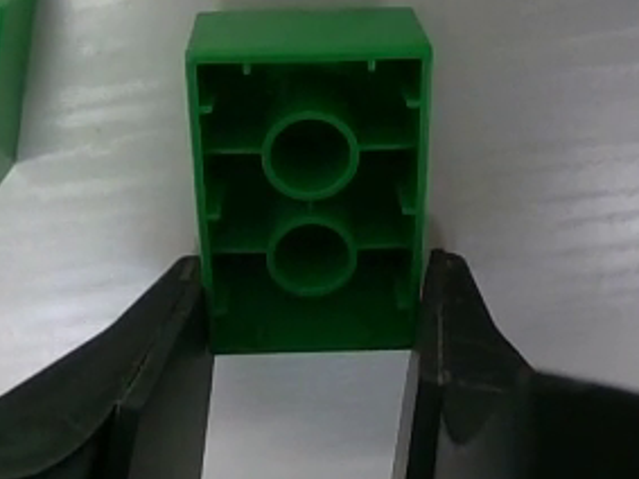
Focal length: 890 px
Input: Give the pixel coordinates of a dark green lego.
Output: (310, 168)
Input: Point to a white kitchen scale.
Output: not in frame
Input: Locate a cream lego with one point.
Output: no cream lego in this image
